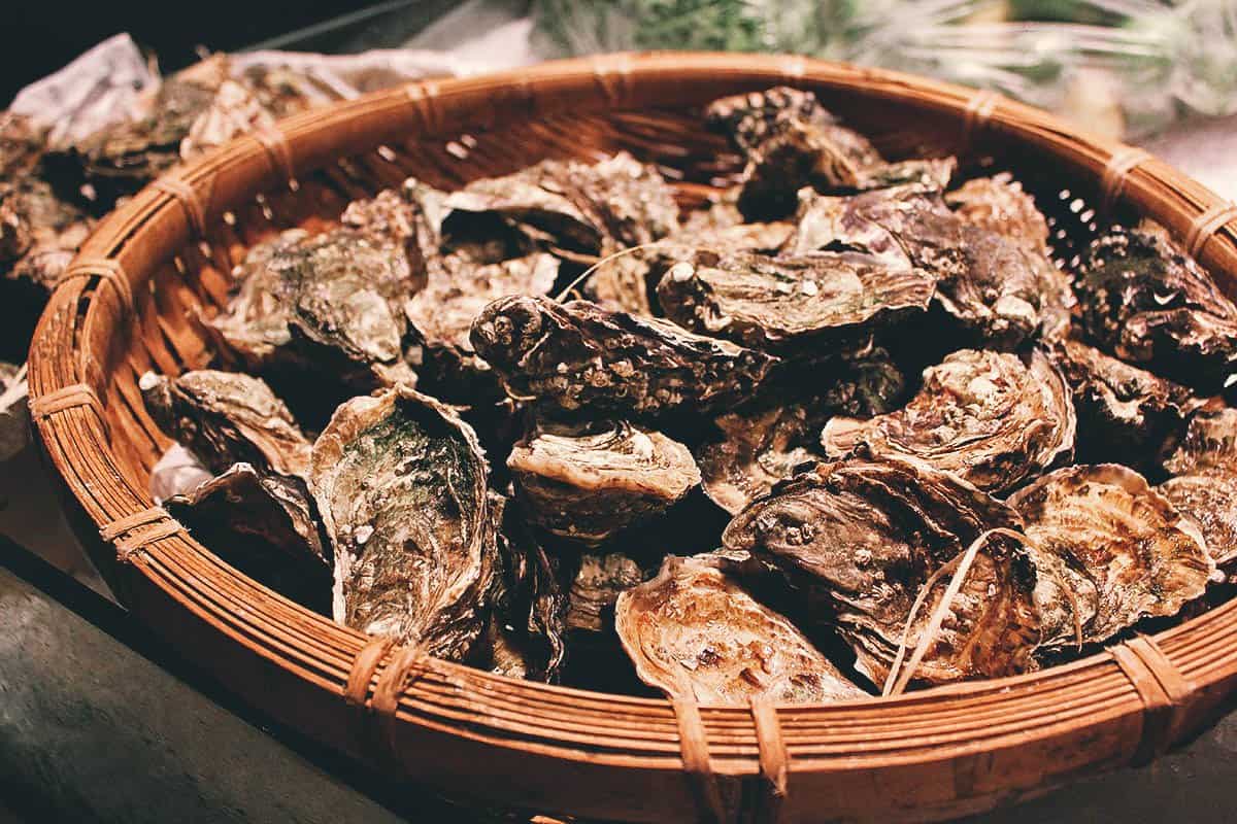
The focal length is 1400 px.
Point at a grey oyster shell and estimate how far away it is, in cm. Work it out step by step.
Position in the image: (903, 557)
Opposite edges: (755, 501), (1071, 633)
Span in the image = √((1071 - 755)² + (633 - 501)²) = 342 px
Real span ≈ 11.3 cm
Depth = focal length × real span / span in the image = 1400 × 11.3 / 342 = 46.3 cm
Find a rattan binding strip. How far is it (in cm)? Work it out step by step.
Position in the image: (1152, 693)
Opposite edges: (1143, 636), (1163, 751)
Span in the image = √((1163 - 1143)² + (751 - 636)²) = 117 px
Real span ≈ 3.4 cm
Depth = focal length × real span / span in the image = 1400 × 3.4 / 117 = 40.7 cm
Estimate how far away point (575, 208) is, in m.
0.611
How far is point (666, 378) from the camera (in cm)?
49.6
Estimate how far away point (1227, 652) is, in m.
0.414
